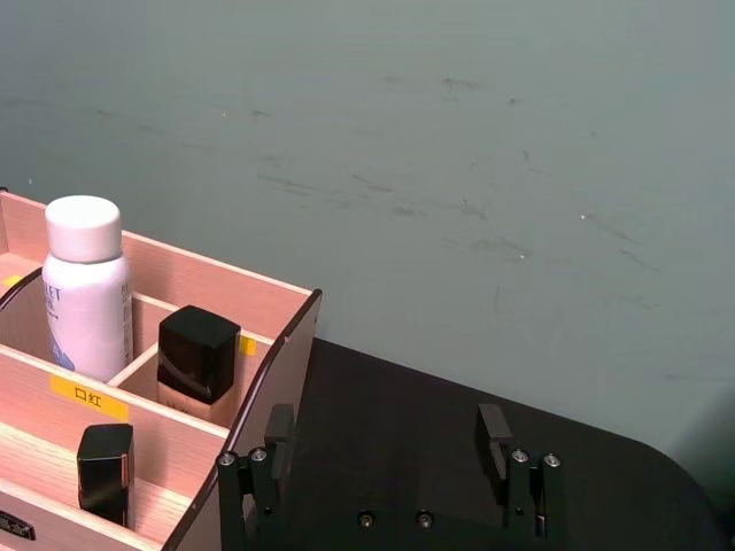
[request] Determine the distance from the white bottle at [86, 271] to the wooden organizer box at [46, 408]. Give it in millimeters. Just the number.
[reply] 89
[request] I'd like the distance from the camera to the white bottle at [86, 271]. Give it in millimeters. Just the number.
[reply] 244
